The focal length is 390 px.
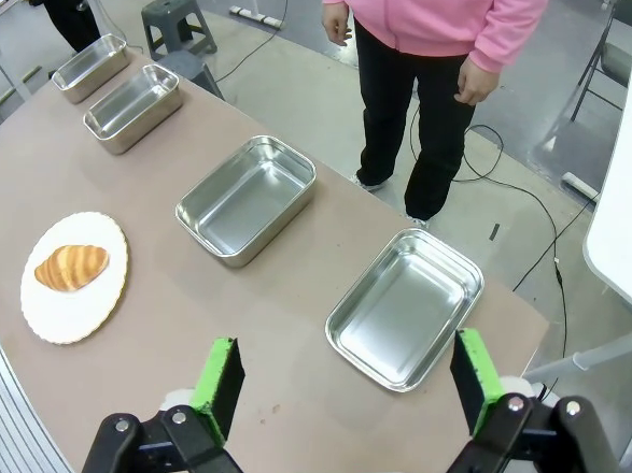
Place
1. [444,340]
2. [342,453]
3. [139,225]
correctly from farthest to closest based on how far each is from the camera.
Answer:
[139,225]
[444,340]
[342,453]

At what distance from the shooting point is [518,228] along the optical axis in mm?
1514

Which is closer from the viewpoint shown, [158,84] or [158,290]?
[158,290]

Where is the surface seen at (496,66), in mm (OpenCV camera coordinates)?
(375, -357, 693)

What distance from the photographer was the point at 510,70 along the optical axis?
2.00 m

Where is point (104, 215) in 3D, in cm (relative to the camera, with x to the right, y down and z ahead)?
(-34.1, -3.4, 56.3)

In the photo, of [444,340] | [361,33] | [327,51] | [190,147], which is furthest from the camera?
[327,51]

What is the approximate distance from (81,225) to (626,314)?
1.91 m

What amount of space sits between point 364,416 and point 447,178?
1.01 metres

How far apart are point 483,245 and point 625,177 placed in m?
0.93

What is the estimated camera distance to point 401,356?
458 millimetres

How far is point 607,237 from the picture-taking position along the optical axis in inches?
20.58

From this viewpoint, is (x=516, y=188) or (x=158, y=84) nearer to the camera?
(x=158, y=84)

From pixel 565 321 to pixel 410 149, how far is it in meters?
1.03

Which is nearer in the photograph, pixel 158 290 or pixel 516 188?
pixel 158 290

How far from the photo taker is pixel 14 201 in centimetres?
61.9

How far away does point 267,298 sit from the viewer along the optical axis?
50.3cm

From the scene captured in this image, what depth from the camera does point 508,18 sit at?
59.2 centimetres

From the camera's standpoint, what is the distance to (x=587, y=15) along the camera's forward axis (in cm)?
238.9

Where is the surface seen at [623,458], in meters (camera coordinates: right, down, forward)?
(1.188, 0.867, 0.967)

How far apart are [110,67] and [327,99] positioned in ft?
4.47

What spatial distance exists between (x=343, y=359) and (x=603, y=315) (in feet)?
4.77

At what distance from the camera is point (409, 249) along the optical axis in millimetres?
500
